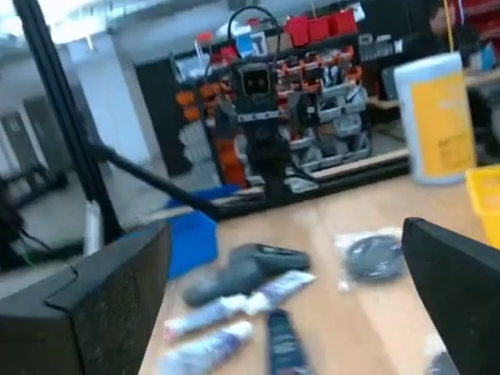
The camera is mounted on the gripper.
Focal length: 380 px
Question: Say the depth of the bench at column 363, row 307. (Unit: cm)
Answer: 40.5 centimeters

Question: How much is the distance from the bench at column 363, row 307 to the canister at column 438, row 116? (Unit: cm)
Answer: 37.1 centimeters

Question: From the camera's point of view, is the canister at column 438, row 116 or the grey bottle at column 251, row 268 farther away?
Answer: the canister

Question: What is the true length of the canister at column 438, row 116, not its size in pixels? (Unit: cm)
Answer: 21.4 centimeters

